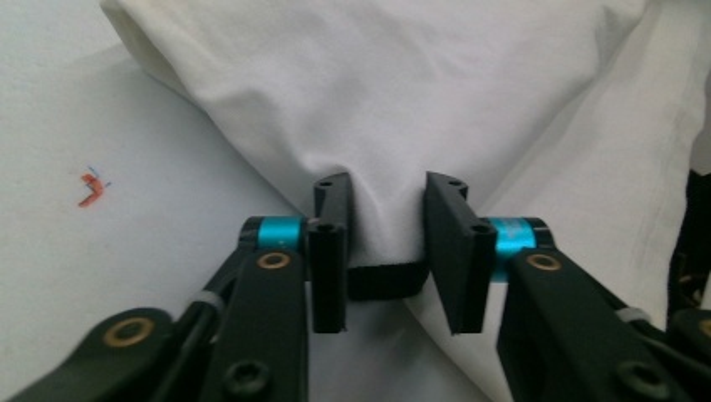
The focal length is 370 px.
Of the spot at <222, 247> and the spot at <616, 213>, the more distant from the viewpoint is the spot at <616, 213>.
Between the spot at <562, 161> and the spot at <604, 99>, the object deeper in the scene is the spot at <604, 99>.
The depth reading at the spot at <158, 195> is 10.9 centimetres.
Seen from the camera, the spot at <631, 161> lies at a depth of 16.3 centimetres.
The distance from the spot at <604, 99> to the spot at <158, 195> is 20.8 centimetres.
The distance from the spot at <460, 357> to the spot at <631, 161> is 13.1 centimetres.
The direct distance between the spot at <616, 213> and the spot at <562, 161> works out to 2.9 centimetres.
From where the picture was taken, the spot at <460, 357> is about 9.8 centimetres away.
